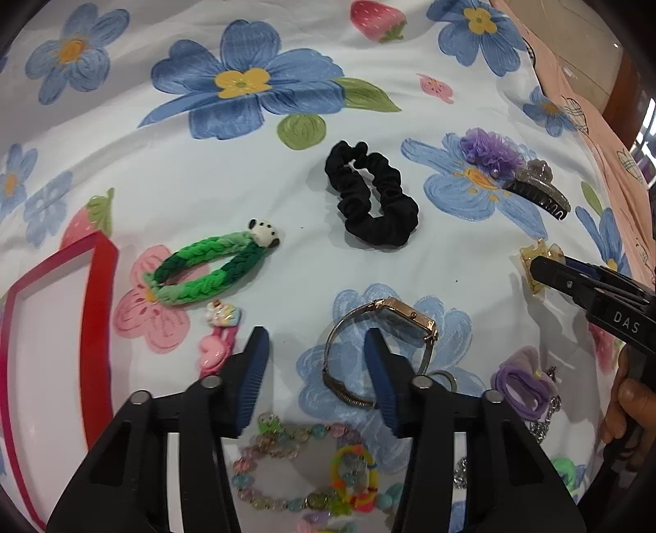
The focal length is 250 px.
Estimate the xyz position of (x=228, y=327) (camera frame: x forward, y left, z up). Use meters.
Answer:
(0.136, 0.050, -0.032)

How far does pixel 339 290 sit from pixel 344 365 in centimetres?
4.3

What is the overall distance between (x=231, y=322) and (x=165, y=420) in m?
0.077

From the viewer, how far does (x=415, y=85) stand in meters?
0.299

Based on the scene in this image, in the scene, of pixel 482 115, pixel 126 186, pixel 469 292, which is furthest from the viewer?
pixel 482 115

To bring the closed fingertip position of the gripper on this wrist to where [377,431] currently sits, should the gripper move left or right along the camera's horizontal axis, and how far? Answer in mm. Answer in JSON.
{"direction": "right", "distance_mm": 32}

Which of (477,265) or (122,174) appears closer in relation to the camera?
(477,265)

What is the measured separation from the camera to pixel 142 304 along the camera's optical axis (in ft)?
0.467

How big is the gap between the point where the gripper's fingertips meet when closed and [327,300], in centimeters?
2.3

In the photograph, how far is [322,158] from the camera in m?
0.197

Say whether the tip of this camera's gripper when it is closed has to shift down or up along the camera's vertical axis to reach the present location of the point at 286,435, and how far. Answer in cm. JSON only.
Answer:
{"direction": "down", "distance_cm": 4.9}

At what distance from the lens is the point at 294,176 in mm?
186

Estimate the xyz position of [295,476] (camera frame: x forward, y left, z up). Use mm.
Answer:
(97, 10, -105)

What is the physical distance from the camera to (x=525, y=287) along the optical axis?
14.6 centimetres

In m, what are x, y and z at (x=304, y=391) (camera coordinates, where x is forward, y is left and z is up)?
(0.121, 0.006, -0.063)

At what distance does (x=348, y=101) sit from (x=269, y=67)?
0.135 metres

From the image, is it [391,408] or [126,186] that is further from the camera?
[126,186]

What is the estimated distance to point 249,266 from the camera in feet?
0.483

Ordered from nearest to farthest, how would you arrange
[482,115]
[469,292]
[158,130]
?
[469,292], [158,130], [482,115]

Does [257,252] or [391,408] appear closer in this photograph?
[391,408]

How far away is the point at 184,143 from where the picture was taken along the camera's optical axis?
0.208m

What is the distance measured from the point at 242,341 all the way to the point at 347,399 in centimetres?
6.5

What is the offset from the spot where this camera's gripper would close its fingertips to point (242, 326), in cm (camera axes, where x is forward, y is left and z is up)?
(0.6, 4.1, 0.3)

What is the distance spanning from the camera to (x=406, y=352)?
0.131 metres

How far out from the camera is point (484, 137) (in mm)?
209

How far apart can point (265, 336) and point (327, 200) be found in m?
0.105

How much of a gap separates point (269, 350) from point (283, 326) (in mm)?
16
